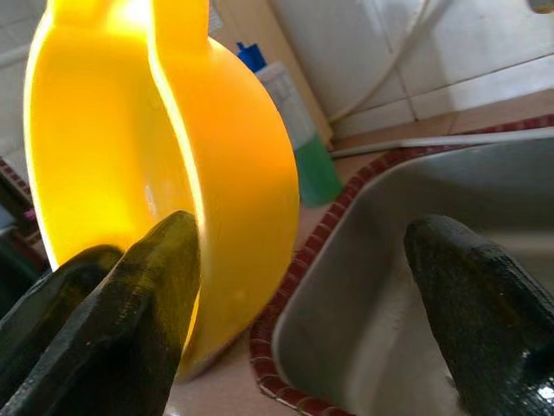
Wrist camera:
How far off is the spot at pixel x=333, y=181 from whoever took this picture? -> ~42.2cm.
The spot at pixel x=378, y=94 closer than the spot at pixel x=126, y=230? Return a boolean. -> False
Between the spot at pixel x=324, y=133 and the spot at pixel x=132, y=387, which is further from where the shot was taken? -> The spot at pixel x=324, y=133.
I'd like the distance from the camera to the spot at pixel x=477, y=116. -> ~41.2cm.
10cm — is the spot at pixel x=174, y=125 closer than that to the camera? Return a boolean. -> True
